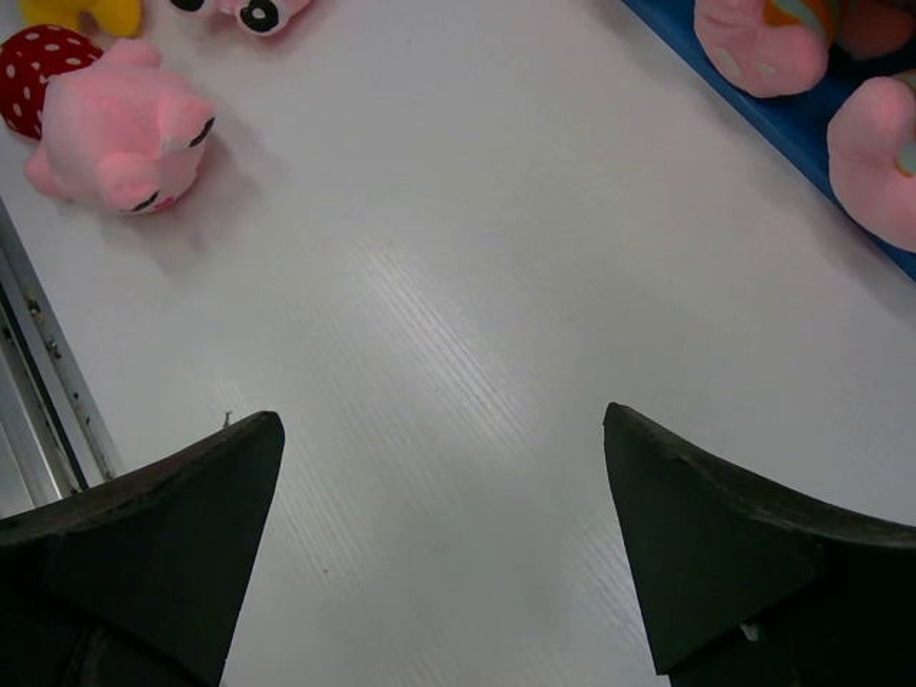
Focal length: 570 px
axial distance tip to the plush near x=119, y=125 ... 0.252 m
sideways alignment to the plush near x=119, y=125 ... 0.208 m to the left
